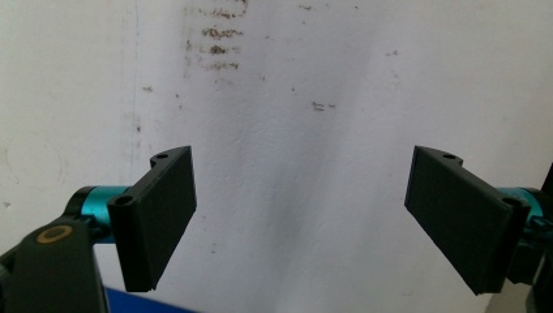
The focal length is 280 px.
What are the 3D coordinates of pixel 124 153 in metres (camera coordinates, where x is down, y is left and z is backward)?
(-0.003, 0.121, -0.224)

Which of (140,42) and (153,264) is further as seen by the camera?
(140,42)

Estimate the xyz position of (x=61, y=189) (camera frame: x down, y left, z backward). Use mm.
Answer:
(28, 183, -239)

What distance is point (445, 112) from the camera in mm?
191

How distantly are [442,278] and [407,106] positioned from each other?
13.8 cm

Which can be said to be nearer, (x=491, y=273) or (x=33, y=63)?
(x=491, y=273)

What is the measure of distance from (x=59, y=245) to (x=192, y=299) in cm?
22.0

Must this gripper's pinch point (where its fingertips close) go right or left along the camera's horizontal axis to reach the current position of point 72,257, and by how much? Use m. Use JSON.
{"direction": "left", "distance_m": 0.051}

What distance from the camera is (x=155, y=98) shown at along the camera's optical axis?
0.211m

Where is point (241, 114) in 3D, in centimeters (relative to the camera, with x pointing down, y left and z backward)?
(-3.1, 2.5, -20.7)

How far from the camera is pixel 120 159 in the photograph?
226mm

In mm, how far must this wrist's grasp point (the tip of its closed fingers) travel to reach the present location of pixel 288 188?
104

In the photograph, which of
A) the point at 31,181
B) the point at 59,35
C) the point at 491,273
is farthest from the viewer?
the point at 31,181

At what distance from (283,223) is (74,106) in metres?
0.187

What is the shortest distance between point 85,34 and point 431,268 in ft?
1.031

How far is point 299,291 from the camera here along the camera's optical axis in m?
0.236

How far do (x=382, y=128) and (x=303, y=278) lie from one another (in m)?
0.136

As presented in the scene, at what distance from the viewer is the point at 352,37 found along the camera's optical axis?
18.7 cm

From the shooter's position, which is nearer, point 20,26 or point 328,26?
point 328,26

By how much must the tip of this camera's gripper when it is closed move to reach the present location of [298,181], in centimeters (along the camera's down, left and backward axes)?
(1.2, -0.7, -10.1)

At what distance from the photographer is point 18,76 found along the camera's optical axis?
219mm

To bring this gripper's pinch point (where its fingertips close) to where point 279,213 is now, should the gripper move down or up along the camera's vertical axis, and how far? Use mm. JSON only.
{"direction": "down", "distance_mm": 37}

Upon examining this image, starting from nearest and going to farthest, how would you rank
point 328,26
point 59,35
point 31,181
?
point 328,26 < point 59,35 < point 31,181

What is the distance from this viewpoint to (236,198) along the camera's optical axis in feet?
0.731

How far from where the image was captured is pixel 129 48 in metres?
0.204

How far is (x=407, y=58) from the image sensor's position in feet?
0.610

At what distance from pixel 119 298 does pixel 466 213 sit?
0.918 ft
